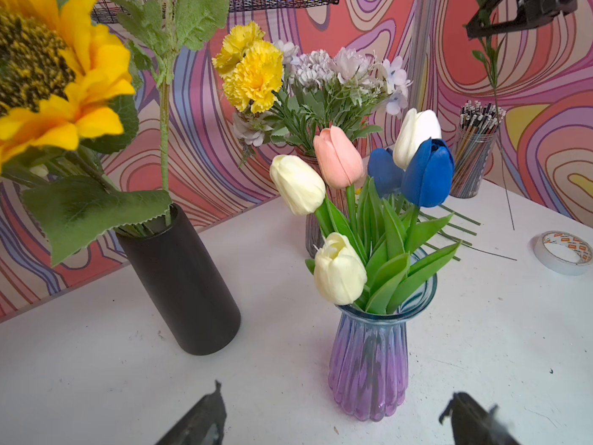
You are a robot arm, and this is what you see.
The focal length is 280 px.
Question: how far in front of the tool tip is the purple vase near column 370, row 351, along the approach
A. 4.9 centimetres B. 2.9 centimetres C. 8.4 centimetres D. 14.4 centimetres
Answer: D

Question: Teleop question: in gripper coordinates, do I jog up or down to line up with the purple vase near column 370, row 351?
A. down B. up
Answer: A

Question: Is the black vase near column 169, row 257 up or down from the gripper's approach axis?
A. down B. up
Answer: A

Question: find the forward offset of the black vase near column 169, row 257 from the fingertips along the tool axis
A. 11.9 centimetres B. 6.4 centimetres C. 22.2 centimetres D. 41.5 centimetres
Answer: C

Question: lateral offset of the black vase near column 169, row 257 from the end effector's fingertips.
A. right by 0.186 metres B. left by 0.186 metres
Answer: B

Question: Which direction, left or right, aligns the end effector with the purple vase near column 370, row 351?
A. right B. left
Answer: A

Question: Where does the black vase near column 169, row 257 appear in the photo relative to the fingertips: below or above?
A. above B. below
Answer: A

